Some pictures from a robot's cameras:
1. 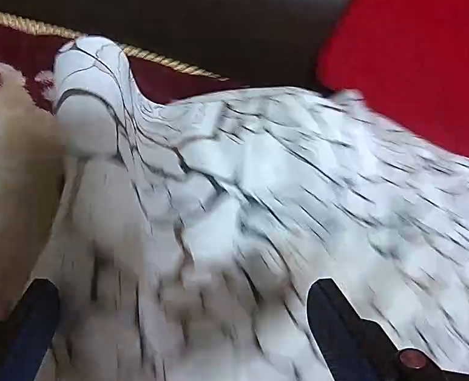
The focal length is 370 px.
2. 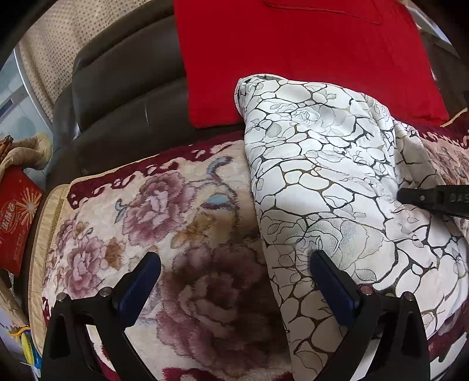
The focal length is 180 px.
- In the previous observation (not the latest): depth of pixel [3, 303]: 16 centimeters
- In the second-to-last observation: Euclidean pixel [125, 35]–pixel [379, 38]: 22 centimeters
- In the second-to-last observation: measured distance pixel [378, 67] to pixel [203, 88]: 15 centimeters
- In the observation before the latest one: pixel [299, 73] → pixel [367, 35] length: 7 centimeters
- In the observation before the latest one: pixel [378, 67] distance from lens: 29 centimeters
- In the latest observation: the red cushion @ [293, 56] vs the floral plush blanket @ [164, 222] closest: The floral plush blanket
